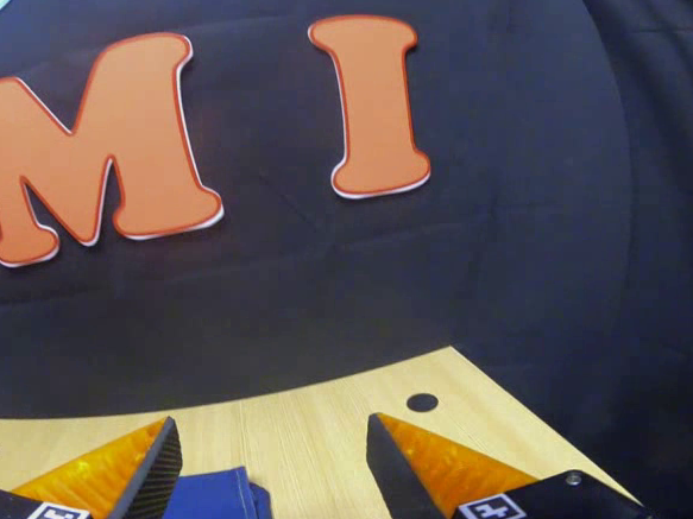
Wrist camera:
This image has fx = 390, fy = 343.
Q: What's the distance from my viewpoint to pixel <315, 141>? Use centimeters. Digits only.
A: 52
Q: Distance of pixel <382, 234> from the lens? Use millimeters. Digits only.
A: 615
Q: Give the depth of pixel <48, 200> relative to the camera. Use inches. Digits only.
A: 16
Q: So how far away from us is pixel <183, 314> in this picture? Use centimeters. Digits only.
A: 55
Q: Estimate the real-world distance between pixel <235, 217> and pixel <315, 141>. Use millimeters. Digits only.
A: 169
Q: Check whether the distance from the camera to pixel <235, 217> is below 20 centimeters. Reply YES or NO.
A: NO
